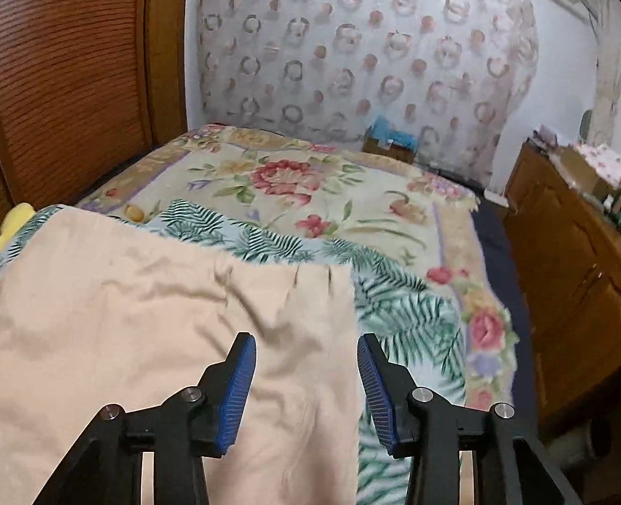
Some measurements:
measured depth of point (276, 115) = 1.93 meters
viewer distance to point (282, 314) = 0.20 meters
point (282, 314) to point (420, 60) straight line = 1.91 meters
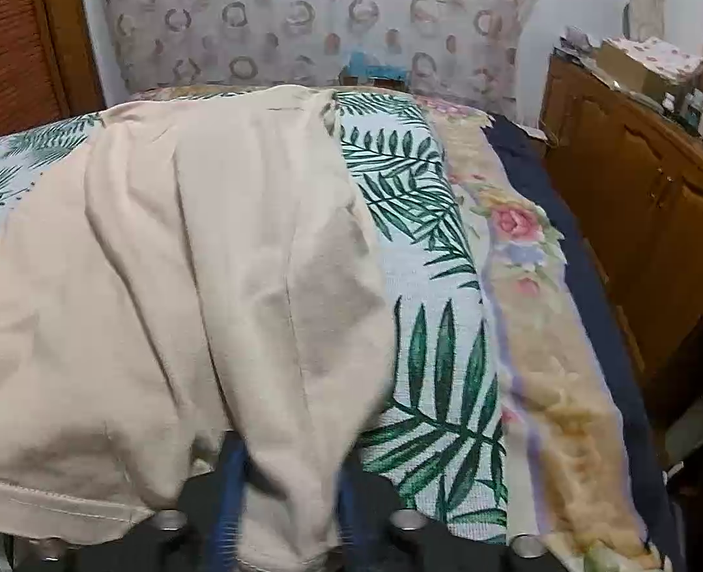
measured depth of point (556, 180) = 1.76 meters
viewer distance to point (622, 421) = 0.45 meters
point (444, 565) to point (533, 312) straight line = 0.59 meters
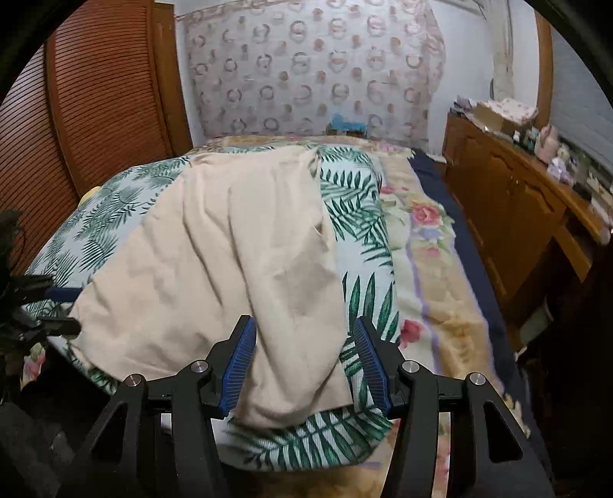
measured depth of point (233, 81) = 1.64 meters
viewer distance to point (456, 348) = 0.40 meters
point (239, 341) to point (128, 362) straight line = 0.10 meters
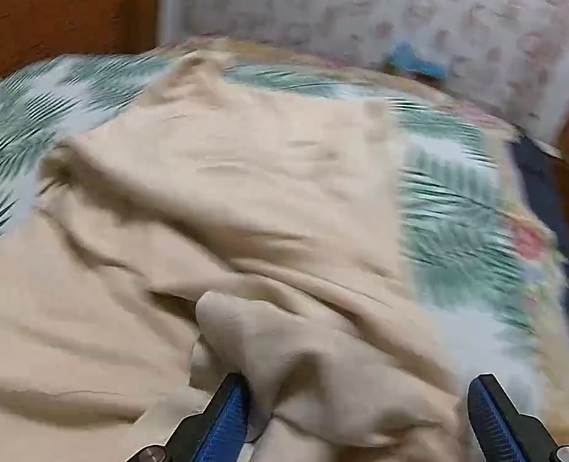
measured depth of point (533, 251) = 0.65 meters
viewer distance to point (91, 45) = 1.13 meters
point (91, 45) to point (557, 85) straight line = 2.14 meters
